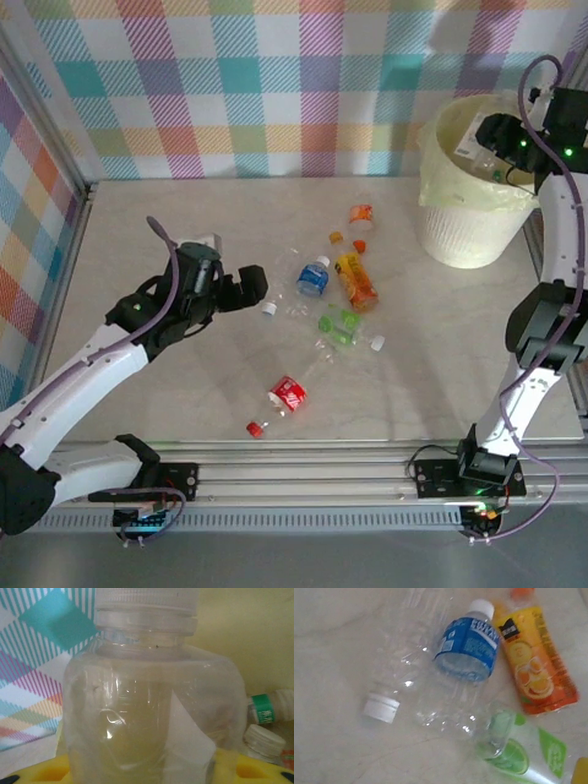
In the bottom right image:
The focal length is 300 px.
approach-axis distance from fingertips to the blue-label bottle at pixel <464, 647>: 21.0cm
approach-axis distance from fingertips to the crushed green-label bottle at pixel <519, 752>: 15.7cm
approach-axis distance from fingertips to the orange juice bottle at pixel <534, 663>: 24.3cm
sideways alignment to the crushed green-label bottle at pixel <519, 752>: right 9.9cm
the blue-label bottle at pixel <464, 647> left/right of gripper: right
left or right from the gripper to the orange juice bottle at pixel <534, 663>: right
